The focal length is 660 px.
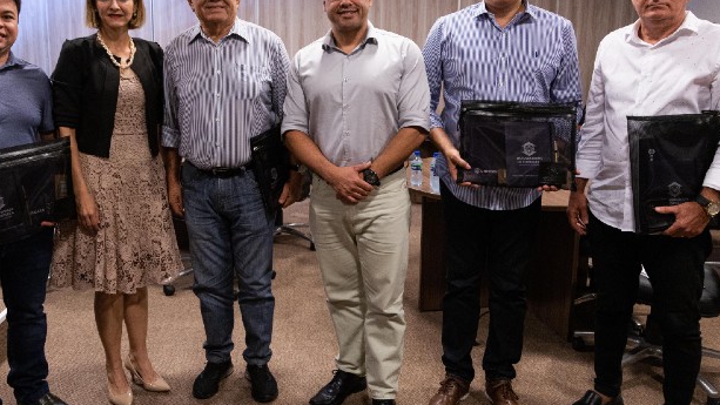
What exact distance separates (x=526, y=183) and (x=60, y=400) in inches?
68.2

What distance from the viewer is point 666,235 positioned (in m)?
1.94

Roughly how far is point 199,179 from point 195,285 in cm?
40

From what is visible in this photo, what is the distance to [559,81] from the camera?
2.13 metres

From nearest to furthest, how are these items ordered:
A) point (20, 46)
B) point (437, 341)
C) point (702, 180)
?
point (702, 180) → point (437, 341) → point (20, 46)

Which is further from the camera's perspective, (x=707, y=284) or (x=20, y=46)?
(x=20, y=46)

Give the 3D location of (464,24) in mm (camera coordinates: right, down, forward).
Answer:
(336, -576, 2131)

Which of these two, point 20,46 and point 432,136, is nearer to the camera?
point 432,136

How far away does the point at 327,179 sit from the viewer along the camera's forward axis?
206 centimetres

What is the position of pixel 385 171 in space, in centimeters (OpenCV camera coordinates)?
(8, -10, 206)

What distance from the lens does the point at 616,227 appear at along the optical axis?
204 cm

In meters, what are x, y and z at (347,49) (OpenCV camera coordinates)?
(-0.04, -0.48, 2.07)

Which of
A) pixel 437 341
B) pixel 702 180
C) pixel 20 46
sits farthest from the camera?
pixel 20 46

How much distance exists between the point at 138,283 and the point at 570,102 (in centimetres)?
157

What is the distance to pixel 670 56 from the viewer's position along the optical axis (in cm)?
192

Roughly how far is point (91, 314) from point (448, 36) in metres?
2.22

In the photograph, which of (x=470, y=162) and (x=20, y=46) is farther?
(x=20, y=46)

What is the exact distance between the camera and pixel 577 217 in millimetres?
2232

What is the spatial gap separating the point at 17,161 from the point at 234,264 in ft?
2.78

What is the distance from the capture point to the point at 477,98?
2.11 metres

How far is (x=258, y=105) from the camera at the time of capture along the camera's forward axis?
7.30ft

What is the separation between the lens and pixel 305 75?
210cm

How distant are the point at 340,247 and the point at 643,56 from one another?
108cm
